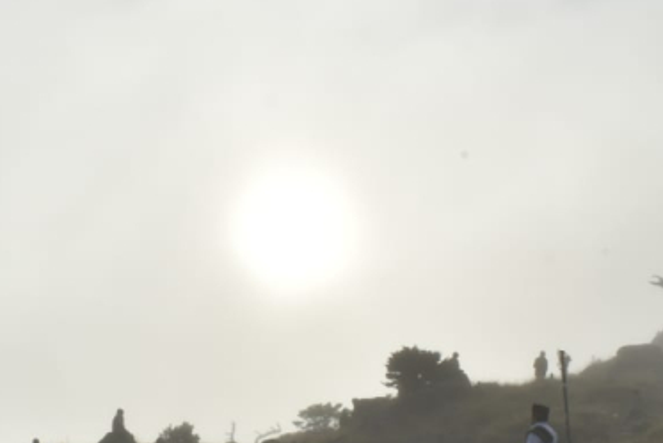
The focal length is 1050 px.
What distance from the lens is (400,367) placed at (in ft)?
109

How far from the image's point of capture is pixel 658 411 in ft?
89.4

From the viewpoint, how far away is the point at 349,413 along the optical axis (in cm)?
3356

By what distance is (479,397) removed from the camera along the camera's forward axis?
31.7 meters

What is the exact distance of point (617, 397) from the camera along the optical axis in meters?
29.4

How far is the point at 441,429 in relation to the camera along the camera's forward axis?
1181 inches

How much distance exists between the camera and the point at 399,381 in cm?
3294

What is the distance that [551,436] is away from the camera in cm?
1522

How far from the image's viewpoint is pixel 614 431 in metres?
25.7
